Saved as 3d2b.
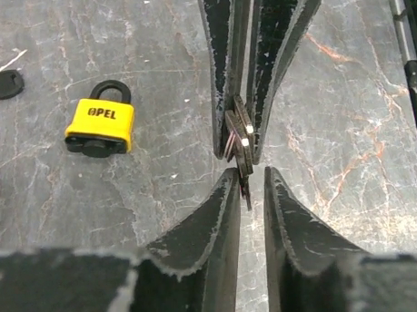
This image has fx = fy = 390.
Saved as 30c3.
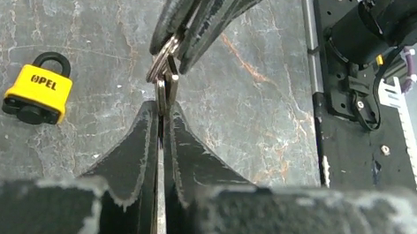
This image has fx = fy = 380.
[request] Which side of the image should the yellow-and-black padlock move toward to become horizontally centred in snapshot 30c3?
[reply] right
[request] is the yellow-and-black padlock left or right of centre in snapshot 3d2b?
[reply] left
